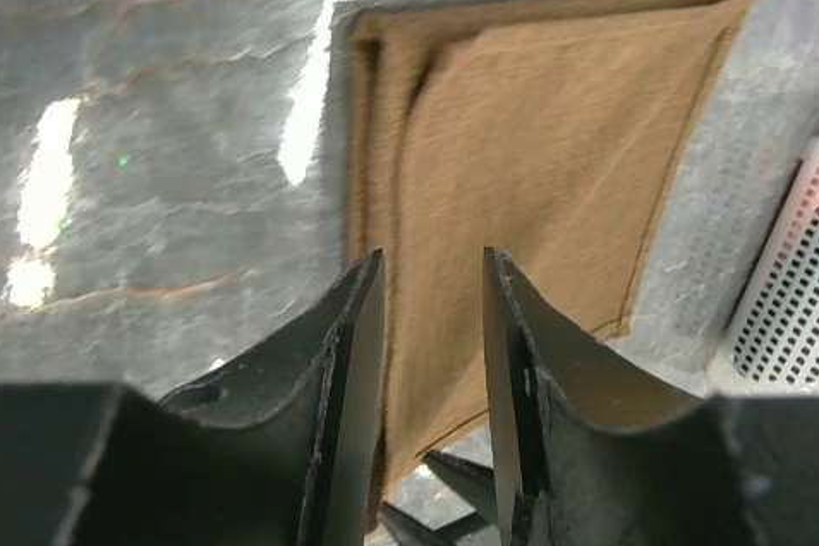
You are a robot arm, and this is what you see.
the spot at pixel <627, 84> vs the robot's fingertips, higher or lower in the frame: Higher.
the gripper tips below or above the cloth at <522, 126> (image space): Below.
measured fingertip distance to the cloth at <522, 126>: 13.5 cm.
